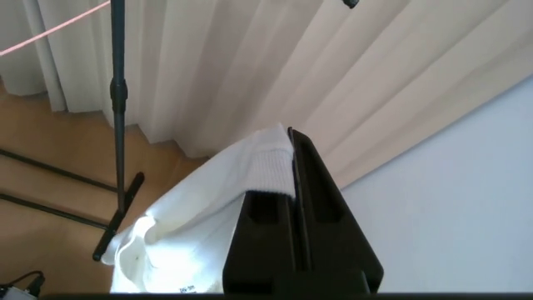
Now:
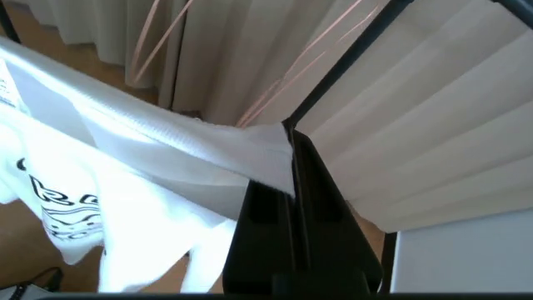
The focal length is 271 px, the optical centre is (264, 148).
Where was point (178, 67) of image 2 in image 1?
[56, 62]
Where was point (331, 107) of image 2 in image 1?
[214, 81]
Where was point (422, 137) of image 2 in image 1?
[303, 97]
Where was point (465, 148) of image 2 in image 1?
[340, 101]
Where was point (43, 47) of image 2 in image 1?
out of view
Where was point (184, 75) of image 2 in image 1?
[67, 71]
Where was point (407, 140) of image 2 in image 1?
[292, 103]
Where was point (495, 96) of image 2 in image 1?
[341, 44]
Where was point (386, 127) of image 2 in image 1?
[268, 92]
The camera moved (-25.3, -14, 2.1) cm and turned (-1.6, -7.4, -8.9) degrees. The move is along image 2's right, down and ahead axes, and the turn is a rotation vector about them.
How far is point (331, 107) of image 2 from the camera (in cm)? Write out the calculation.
In image 1: (214, 81)
Lens distortion: small
Corrected for the turn = (214, 81) rotated by (1.6, 7.4, 8.9) degrees = (261, 70)
Parallax in x = 261 - 331 = -70 px
Pixels from centre = 261 - 264 = -3 px
Depth = (focal length · move right - pixels from centre · move ahead) / parallax = (271 · (-25.3) - (-3) · 2.1) / (-70) = (-6856.3 - (-6.3)) / (-70) = -6850 / (-70) = 97.9 cm
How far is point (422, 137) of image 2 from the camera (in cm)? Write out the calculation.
In image 1: (303, 97)
Lens distortion: small
Corrected for the turn = (303, 97) rotated by (1.6, 7.4, 8.9) degrees = (348, 97)
Parallax in x = 348 - 422 = -74 px
Pixels from centre = 348 - 264 = 84 px
Depth = (focal length · move right - pixels from centre · move ahead) / parallax = (271 · (-25.3) - 84 · 2.1) / (-74) = (-6856.3 - 176.4) / (-74) = -7032.7 / (-74) = 95.0 cm
